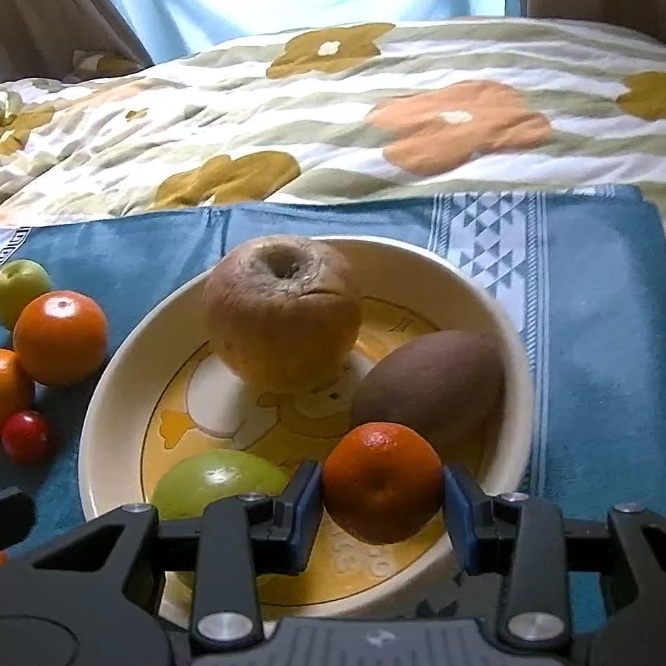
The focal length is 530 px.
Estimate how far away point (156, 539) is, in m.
0.087
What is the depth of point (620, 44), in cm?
89.3
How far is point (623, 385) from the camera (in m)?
0.219
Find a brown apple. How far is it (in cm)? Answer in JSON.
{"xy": [280, 309], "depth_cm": 20.4}
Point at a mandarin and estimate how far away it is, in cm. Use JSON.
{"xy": [382, 480], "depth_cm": 12.8}
